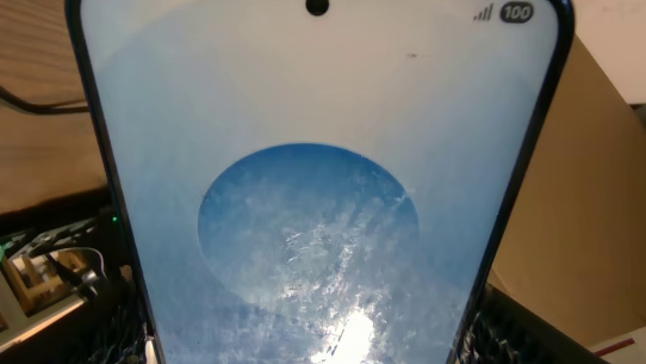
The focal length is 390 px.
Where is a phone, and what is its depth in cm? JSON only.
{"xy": [320, 94], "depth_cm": 6.3}
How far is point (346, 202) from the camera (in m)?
0.071
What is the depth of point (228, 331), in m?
0.086
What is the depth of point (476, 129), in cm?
6.5
